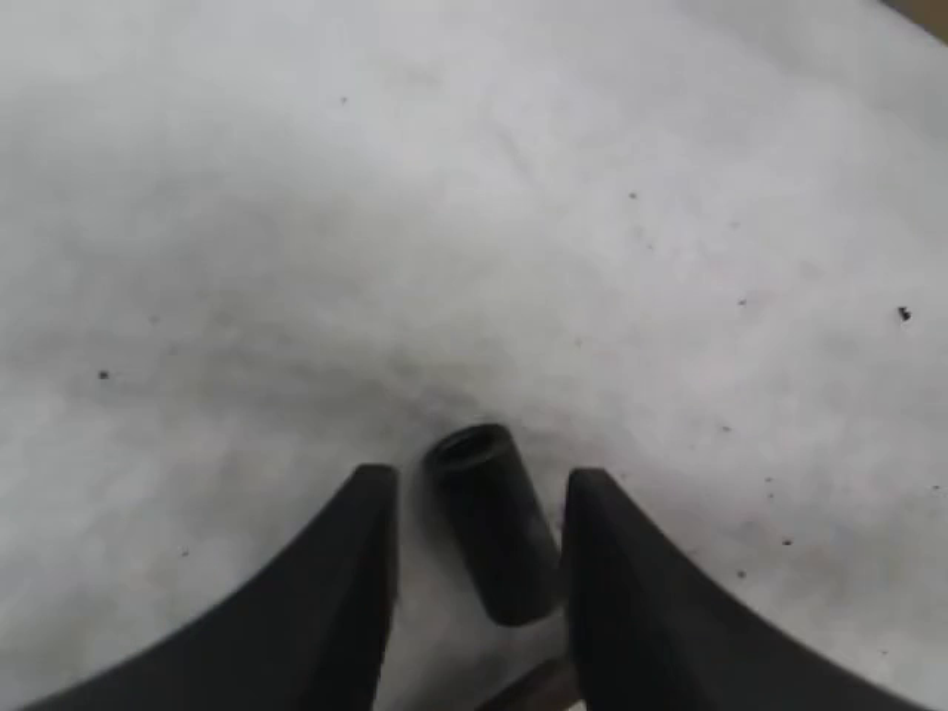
Longest visible extent of the dark sleeve?
[A] 2 cm
[B] 1 cm
[C] 4 cm
C

For a 4 cm opening, is the dark sleeve narrow enough?
[A] No
[B] Yes
B

